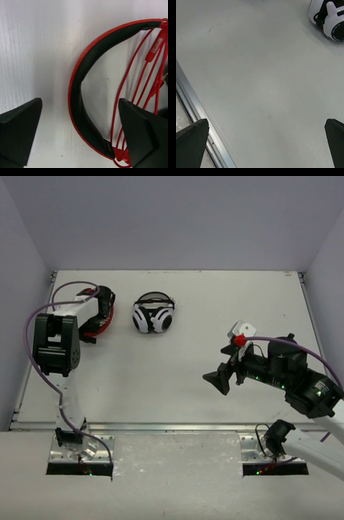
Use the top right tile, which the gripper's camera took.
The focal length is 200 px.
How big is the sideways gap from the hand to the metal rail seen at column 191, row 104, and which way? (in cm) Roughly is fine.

left: 18 cm

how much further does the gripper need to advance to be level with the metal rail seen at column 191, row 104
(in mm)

201 mm

